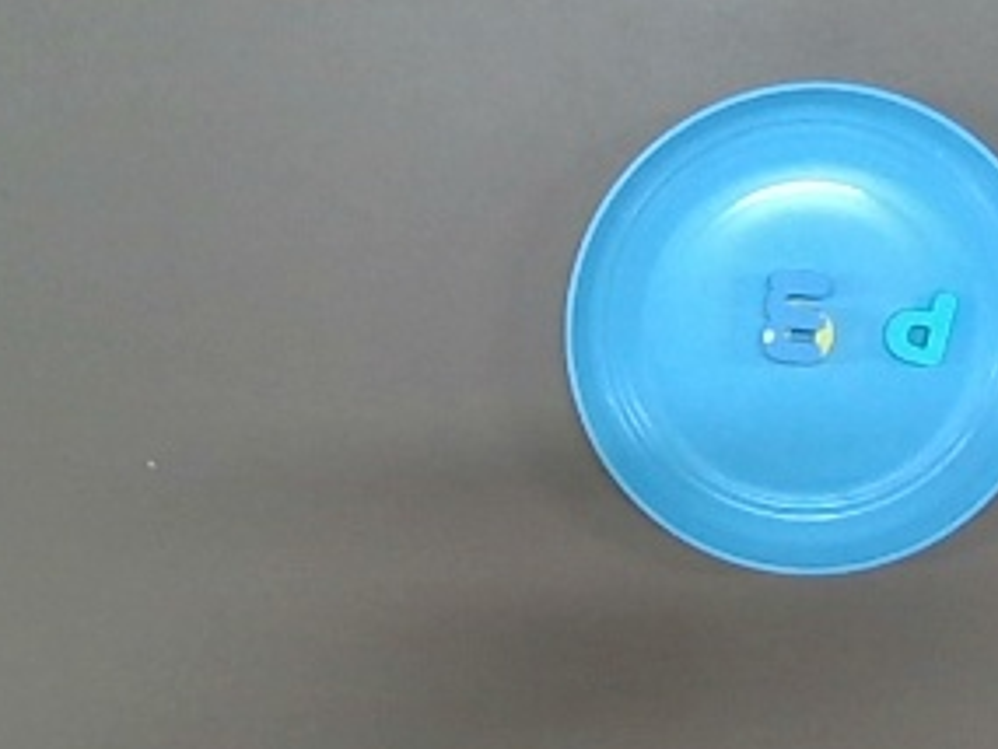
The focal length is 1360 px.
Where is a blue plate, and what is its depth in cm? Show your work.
Location: (814, 285)
Opposite edges: (815, 85), (815, 572)
Size in the image = 572 - 85 = 487 px
Real size ≈ 19.6 cm
Depth = focal length * real size / size in the image = 1360 * 19.6 / 487 = 54.7 cm
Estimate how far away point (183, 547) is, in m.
0.577
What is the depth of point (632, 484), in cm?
54.7
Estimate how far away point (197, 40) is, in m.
0.544
